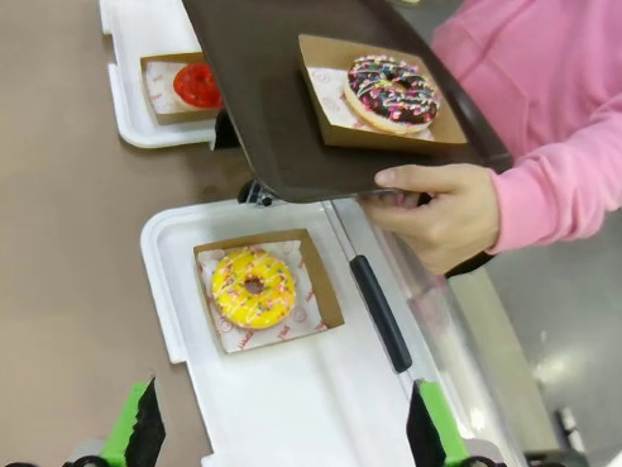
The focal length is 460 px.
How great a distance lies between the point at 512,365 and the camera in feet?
5.67

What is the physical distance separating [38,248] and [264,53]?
34.0cm

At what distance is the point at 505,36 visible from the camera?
0.59 metres

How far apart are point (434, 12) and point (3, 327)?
3.58 meters

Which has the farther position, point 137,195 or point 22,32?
point 22,32

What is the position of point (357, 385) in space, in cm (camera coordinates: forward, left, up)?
(49.9, -5.4, -17.1)

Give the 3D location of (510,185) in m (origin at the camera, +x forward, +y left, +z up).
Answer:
(0.374, -0.174, 0.044)

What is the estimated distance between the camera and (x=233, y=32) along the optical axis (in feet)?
1.51

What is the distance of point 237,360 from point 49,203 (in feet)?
1.00

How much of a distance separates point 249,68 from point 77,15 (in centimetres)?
51.5

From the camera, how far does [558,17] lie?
516mm

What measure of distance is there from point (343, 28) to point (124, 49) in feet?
1.22

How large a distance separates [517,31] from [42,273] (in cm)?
70.3

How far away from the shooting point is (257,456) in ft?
1.39

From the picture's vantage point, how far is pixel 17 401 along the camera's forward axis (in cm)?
37.6

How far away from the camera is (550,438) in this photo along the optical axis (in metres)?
1.59

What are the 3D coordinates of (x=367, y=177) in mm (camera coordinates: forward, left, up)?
(407, -51, 50)

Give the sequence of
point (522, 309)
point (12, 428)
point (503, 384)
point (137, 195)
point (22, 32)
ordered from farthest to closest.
1. point (522, 309)
2. point (503, 384)
3. point (22, 32)
4. point (137, 195)
5. point (12, 428)

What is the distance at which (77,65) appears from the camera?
0.64m

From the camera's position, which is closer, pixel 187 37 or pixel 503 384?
pixel 187 37

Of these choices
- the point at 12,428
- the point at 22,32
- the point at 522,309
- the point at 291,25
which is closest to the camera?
the point at 12,428

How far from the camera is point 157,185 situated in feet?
1.85

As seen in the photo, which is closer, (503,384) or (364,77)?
(364,77)
